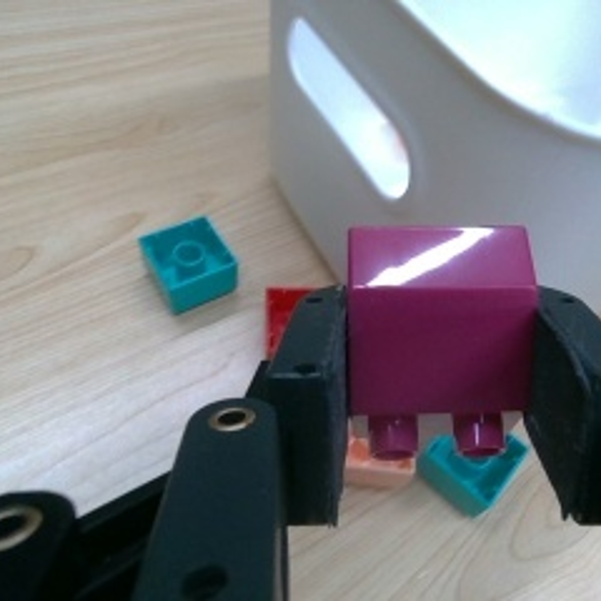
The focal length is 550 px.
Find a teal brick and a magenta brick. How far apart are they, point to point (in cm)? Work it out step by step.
Teal brick: at (189, 264), depth ≈ 23.4 cm
Magenta brick: at (444, 316), depth ≈ 9.2 cm
Offset across the image ≈ 9.5 cm
Depth offset = 23.4 - 9.2 = 14.2 cm
Straight-line distance = √(offset across the image² + depth offset²) = √(9.5² + 14.2²) = 17.1 cm
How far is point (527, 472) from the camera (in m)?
0.236
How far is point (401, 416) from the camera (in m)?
0.096
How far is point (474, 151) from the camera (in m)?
0.143
